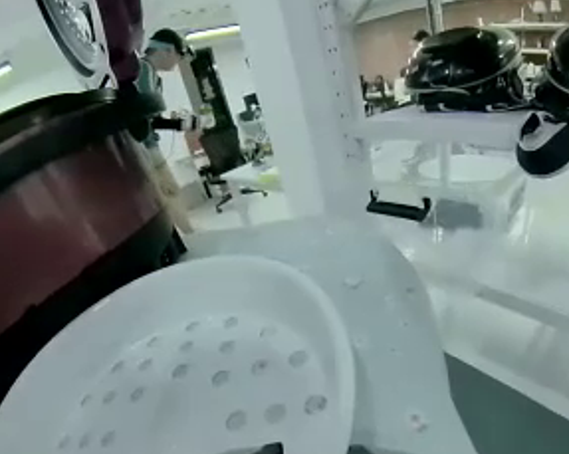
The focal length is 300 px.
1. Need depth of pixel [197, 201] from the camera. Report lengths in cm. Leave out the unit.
459.7
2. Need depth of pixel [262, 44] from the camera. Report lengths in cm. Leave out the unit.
84.8
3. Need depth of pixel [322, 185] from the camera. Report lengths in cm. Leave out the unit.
93.6
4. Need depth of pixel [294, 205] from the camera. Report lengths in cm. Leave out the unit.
109.3
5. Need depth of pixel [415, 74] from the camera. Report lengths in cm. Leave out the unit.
79.8
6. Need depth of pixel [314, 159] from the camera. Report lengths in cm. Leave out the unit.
90.4
